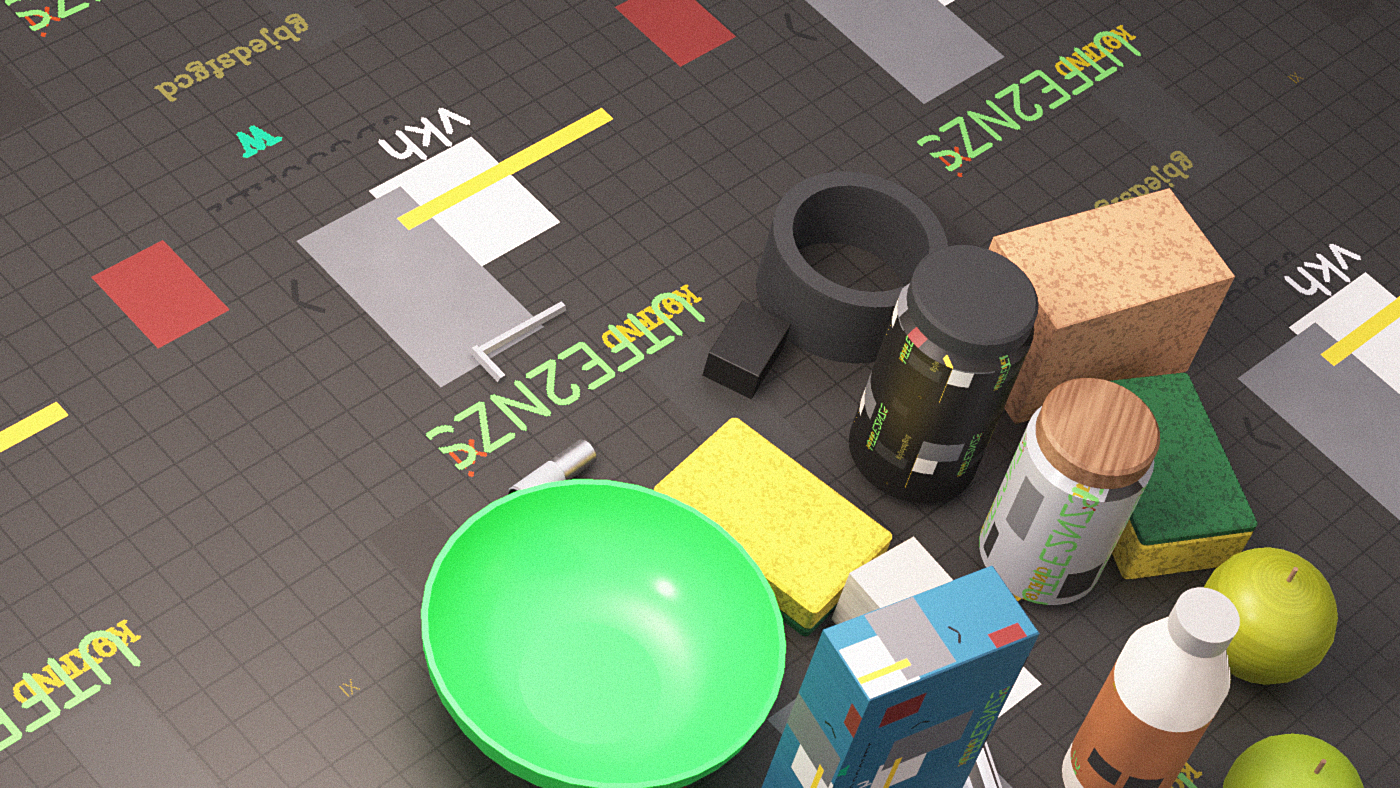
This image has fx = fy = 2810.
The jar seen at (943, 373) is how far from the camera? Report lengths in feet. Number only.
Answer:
4.6
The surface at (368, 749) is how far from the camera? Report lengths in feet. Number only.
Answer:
4.4
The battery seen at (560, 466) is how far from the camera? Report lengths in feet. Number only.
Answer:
4.7
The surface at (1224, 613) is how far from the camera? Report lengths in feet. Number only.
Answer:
4.2
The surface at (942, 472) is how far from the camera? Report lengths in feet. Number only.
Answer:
4.8
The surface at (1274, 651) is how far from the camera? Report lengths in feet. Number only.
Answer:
4.6
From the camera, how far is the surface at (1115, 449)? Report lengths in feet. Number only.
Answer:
4.5
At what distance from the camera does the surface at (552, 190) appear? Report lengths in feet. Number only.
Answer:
5.1
